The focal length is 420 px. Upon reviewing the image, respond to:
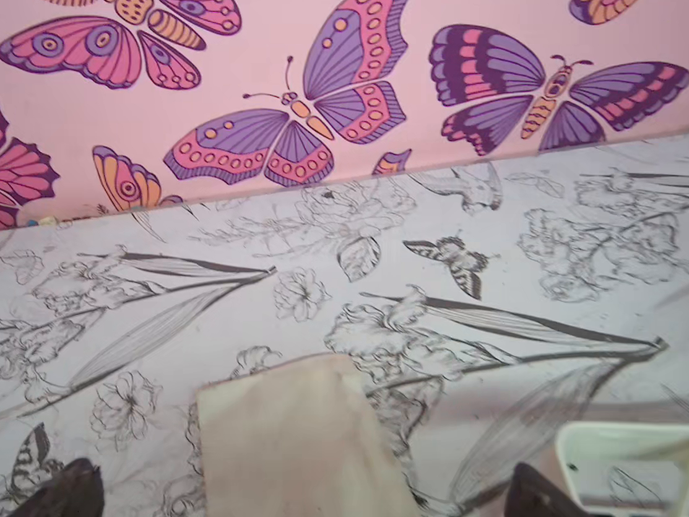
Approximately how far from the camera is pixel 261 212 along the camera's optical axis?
0.493 meters

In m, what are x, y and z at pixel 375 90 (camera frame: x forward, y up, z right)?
(0.513, 0.193, 0.034)

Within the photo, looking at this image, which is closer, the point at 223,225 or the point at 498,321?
the point at 498,321

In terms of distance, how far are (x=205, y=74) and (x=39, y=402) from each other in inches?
13.57

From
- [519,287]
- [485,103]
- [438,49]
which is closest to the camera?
[519,287]

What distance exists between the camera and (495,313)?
0.393 meters

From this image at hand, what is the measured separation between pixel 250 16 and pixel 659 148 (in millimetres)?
547

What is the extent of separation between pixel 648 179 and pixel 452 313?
1.106ft

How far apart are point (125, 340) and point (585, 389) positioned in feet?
1.257

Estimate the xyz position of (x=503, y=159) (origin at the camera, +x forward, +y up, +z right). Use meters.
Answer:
(0.576, 0.124, 0.207)

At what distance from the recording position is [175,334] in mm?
368

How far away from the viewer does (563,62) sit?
21.77 inches

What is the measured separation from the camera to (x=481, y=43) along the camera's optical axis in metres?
0.512

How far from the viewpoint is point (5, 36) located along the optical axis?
1.235 feet

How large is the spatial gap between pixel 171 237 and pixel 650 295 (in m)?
0.482

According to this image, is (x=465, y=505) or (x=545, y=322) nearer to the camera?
(x=465, y=505)

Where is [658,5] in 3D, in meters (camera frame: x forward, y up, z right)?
(0.537, 0.286, 0.374)

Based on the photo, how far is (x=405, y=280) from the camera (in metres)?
0.419

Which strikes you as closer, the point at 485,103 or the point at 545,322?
the point at 545,322

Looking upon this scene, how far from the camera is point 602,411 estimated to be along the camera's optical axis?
13.00 inches

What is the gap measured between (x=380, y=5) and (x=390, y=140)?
15.4cm

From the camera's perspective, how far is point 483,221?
486mm

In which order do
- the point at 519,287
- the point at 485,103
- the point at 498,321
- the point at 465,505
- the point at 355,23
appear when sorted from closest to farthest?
1. the point at 465,505
2. the point at 498,321
3. the point at 519,287
4. the point at 355,23
5. the point at 485,103
